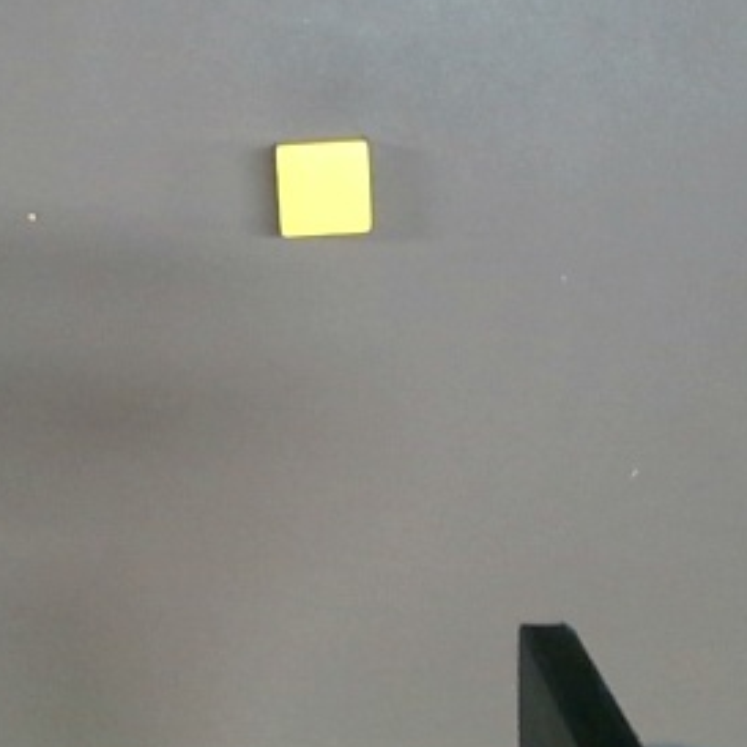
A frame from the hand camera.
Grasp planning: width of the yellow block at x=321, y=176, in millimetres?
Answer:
50 millimetres
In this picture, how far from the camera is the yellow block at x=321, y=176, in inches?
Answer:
22.4 inches
